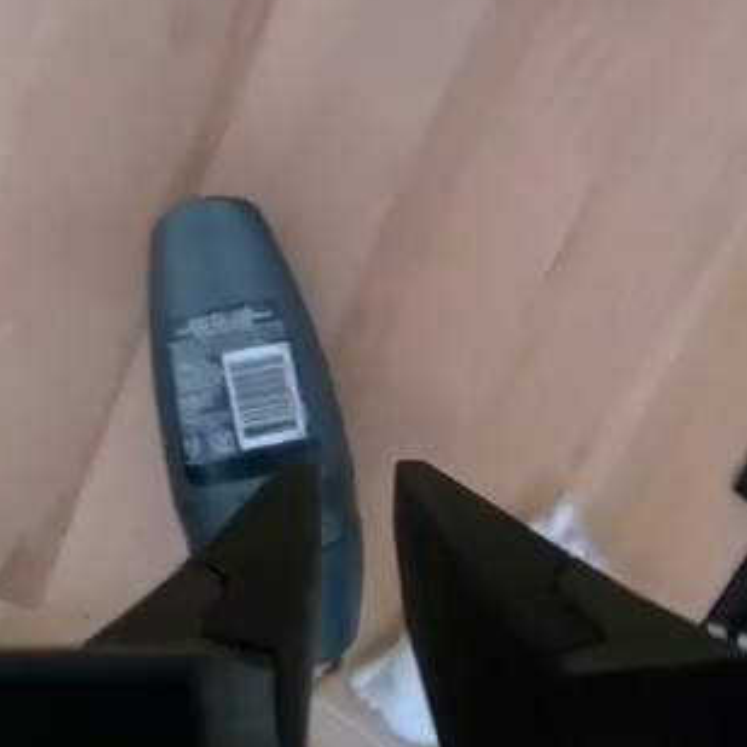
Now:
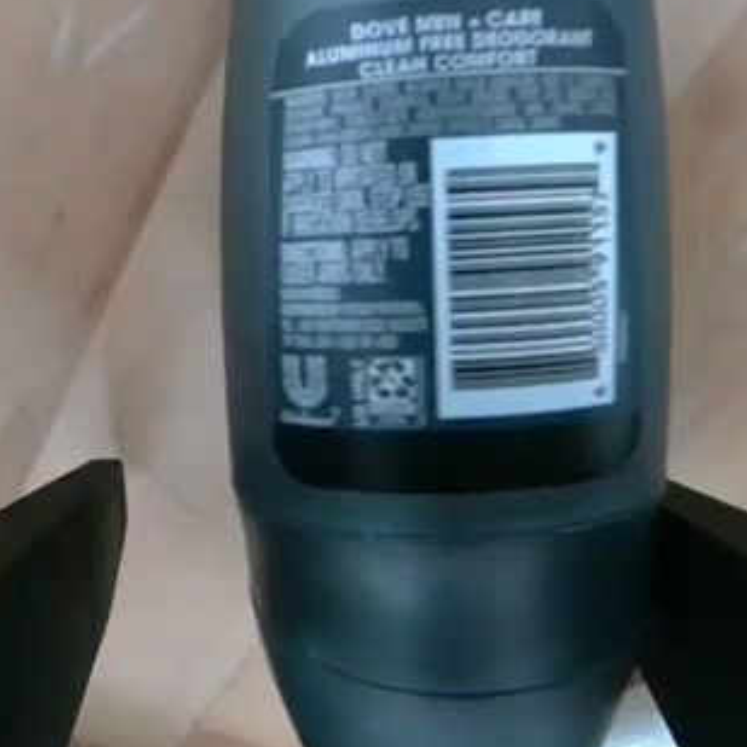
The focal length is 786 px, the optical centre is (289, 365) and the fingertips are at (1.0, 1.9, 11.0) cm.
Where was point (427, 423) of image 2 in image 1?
[237, 453]
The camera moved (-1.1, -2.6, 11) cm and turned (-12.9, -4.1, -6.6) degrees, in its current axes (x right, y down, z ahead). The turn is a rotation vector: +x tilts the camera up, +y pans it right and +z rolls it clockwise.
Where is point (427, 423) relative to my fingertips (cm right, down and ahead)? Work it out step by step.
Same point in image 1: (237, 453)
Lens distortion: small
Without the rotation = (237, 453) rotated by (12.9, 4.1, 6.6) degrees = (294, 272)
Shift in y = 272 - 423 = -151 px
Pixels from centre = 272 - 365 = -93 px
Depth = (focal length * move down - pixels from centre * move ahead) / shift = (786 * (-2.6) - (-93) * 11) / (-151) = (-2043.6 - (-1023)) / (-151) = -1020.6 / (-151) = 6.8 cm
Right of the camera = (x - centre x) * depth / focal length = (427 - 289) * 6.8 / 786 = 1.2 cm
Down from the camera = (y - centre y) * depth / focal length = (423 - 365) * 6.8 / 786 = 0.5 cm
Offset = (right, down, depth) - fingertips = (1.2, 0.5, 6.8) - (1.0, 1.9, 11.0) = (0.2, -1.4, -4.2) cm
Between the fingers? no
